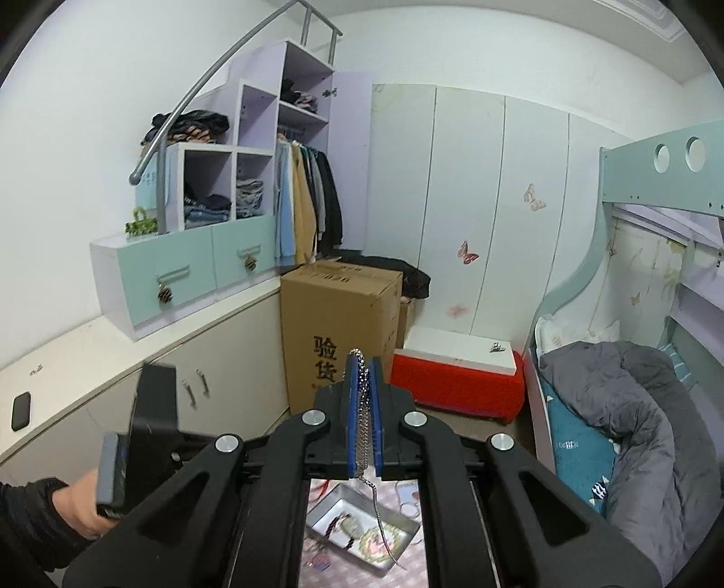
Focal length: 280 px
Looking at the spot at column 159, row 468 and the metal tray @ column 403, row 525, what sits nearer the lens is the spot at column 159, row 468.
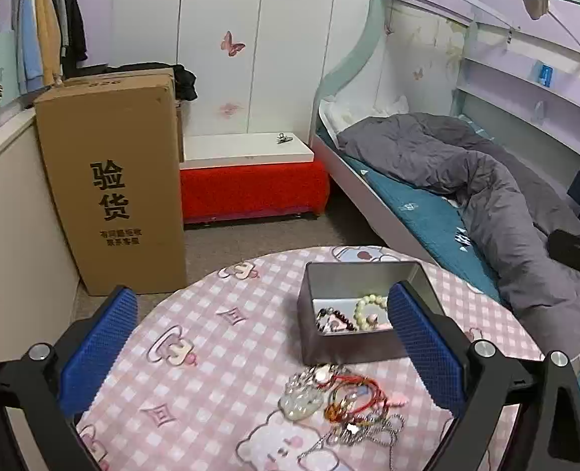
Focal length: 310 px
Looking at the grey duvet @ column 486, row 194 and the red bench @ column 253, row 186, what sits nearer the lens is the grey duvet.
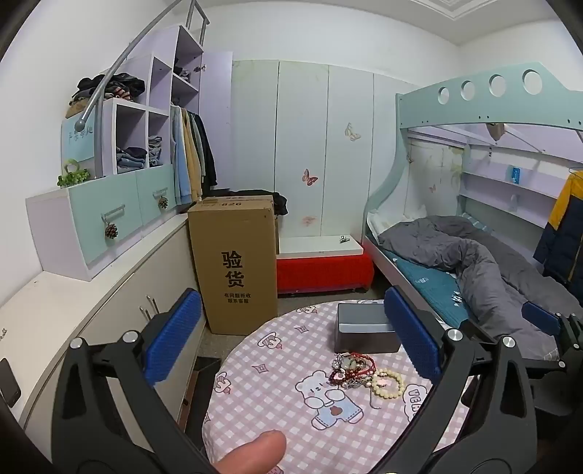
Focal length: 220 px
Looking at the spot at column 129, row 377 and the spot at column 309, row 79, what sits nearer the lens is the spot at column 129, row 377.
